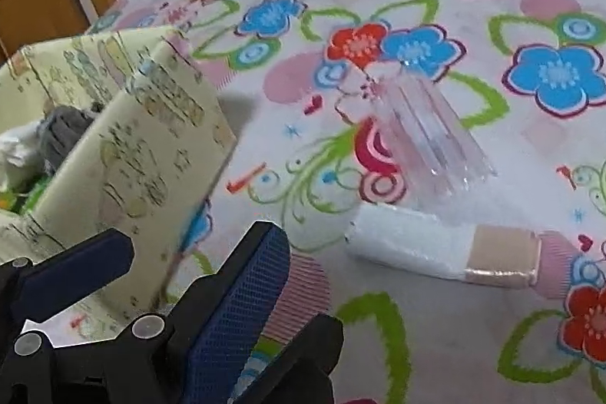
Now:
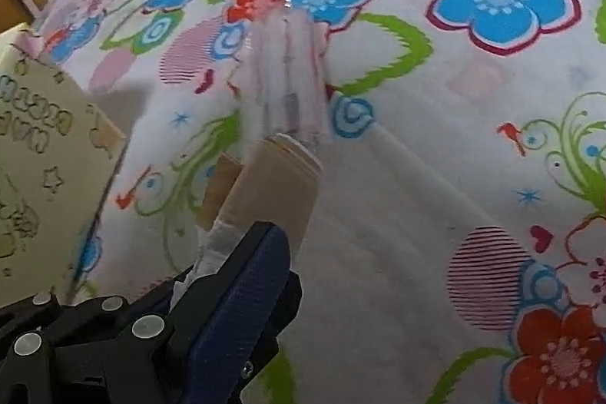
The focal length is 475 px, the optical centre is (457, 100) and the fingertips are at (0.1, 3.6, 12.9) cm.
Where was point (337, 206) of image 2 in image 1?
[439, 209]
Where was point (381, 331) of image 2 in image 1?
[472, 295]
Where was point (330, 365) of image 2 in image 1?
[433, 318]
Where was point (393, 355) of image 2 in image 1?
[481, 312]
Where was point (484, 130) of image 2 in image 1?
[546, 168]
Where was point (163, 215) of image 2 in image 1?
[280, 205]
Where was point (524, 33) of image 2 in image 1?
[576, 104]
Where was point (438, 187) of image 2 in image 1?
[514, 203]
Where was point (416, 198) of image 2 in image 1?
[498, 209]
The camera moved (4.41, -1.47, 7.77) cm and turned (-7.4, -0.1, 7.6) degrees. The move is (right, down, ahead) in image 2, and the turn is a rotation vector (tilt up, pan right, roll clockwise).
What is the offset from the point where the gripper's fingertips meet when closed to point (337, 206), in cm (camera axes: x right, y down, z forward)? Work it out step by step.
In image 1: (439, 209)
Lens distortion: small
Corrected for the turn = (439, 209) rotated by (7.4, 0.1, -7.6) degrees = (450, 147)
Parallax in x = 450 - 337 = 113 px
Pixels from centre = 450 - 457 = -7 px
Depth = (focal length × move right - pixels from centre × move ahead) / parallax = (475 × 4.41 - (-7) × 7.77) / 113 = (2094.75 - (-54.39)) / 113 = 2149.14 / 113 = 19.0 cm
Right of the camera ≈ -5.0 cm
Down from the camera ≈ 4.4 cm
From the fingertips = (right, down, depth) - fingertips = (-5.0, 4.4, 19.0) - (0.1, 3.6, 12.9) = (-5.1, 0.8, 6.1) cm
Between the fingers? no
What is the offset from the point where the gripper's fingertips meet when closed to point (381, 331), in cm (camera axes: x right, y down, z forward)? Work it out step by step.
In image 1: (472, 295)
Lens distortion: too large to triangulate
Depth by eye ≈ 14.6 cm
Right of the camera ≈ -2.6 cm
Down from the camera ≈ 7.8 cm
From the fingertips = (right, down, depth) - fingertips = (-2.6, 7.8, 14.6) - (0.1, 3.6, 12.9) = (-2.7, 4.2, 1.7) cm
Between the fingers? no
